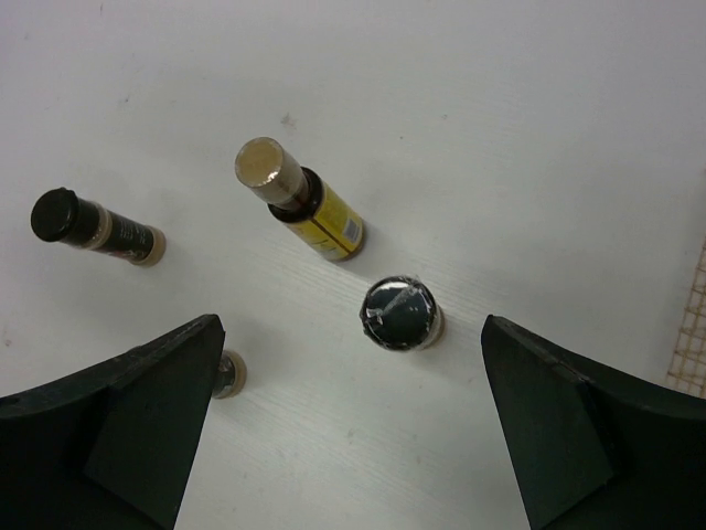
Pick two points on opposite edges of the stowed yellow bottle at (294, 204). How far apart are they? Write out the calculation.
True size ≈ 3.4 cm
Edge pixels: (280, 220), (320, 179)
Size in pixels = √((320 − 280)² + (220 − 179)²) = 57 px
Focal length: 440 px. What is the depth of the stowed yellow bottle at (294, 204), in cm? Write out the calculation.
Distance from the camera = focal length × true size / size in pixels = 440 × 3.4 / 57 = 26.2 cm
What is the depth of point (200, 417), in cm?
13.0
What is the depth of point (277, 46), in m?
0.417
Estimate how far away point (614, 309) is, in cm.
29.8
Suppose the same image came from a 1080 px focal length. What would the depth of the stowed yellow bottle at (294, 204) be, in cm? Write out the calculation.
Distance from the camera = focal length × true size / size in pixels = 1080 × 3.4 / 57 = 64.4 cm
